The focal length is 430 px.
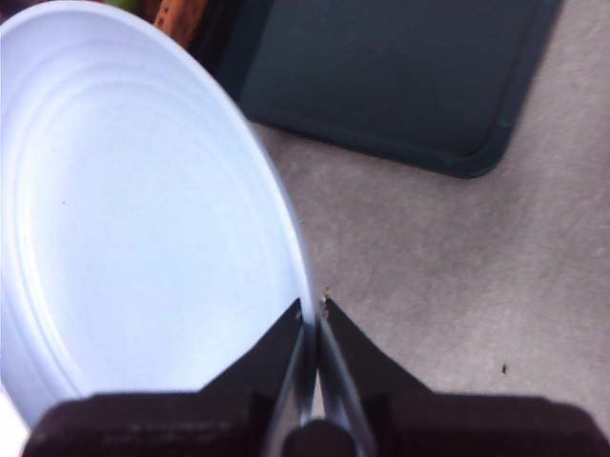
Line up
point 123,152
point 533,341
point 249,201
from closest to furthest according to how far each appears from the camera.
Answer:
point 249,201 → point 123,152 → point 533,341

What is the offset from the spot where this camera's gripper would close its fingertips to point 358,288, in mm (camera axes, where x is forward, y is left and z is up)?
(173, -31, -13)

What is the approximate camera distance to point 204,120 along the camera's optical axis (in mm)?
142

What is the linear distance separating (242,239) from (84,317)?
97 millimetres

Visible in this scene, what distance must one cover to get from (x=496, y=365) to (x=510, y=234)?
0.264 ft

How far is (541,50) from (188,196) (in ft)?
0.82

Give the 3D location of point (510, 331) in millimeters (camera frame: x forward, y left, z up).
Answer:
(262, -120, -64)

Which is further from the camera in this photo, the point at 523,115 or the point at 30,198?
the point at 523,115

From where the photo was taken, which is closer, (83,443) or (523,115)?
(83,443)

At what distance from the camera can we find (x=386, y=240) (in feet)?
0.97

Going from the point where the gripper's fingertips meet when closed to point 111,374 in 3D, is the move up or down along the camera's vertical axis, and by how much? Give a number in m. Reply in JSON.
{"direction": "down", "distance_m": 0.036}

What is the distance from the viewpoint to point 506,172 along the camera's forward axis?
277mm

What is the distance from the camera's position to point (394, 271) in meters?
0.29

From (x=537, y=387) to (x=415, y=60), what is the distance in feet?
0.74

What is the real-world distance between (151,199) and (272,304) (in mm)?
63

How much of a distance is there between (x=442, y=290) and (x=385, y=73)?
159mm

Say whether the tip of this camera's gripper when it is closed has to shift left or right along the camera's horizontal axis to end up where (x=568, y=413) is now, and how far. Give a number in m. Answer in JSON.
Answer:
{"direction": "right", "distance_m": 0.032}

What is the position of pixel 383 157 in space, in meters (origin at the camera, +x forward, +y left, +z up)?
(0.304, -0.050, 0.049)

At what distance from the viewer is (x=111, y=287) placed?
7.28 inches

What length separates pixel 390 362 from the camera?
0.09 meters

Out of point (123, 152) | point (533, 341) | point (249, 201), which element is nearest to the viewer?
point (249, 201)

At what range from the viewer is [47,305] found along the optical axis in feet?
0.65

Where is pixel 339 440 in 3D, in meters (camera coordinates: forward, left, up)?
(0.070, -0.004, -0.035)

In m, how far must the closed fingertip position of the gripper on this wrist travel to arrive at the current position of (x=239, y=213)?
0.05

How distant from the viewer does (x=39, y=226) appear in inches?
7.55

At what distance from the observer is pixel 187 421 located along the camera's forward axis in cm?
5.4

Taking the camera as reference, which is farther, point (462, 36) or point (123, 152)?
point (462, 36)
